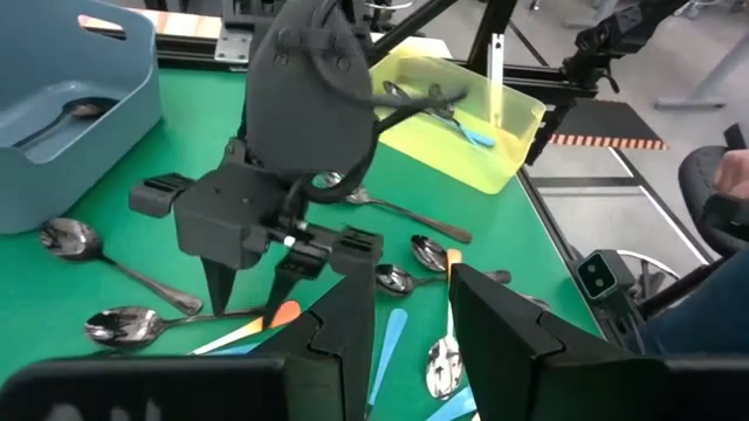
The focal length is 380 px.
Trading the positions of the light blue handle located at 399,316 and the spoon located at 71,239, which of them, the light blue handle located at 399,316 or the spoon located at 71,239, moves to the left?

The light blue handle.

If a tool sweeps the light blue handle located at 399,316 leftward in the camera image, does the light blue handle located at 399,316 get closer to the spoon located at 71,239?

Yes.

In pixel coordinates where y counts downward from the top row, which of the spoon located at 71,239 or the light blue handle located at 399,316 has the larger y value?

The light blue handle.

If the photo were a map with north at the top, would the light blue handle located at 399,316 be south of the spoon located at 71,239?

Yes.

